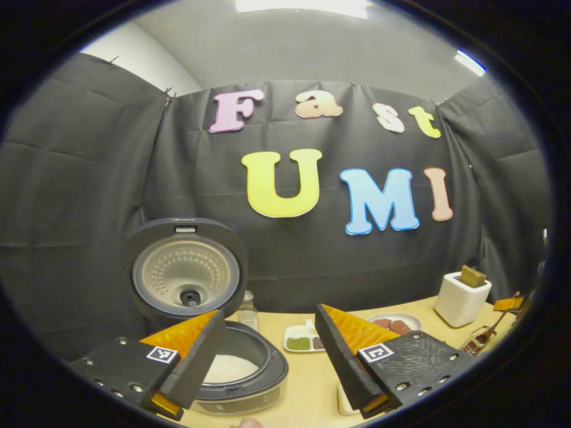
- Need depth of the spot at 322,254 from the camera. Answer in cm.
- 79.1 centimeters
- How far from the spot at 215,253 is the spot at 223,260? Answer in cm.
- 2.6 centimeters
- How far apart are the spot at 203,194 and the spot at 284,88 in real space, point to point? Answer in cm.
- 85.8 centimeters
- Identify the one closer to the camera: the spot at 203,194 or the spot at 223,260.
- the spot at 223,260
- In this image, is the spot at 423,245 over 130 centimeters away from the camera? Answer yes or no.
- no
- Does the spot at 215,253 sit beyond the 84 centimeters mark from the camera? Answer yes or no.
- no
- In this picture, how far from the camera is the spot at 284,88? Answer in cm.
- 90.9 centimeters
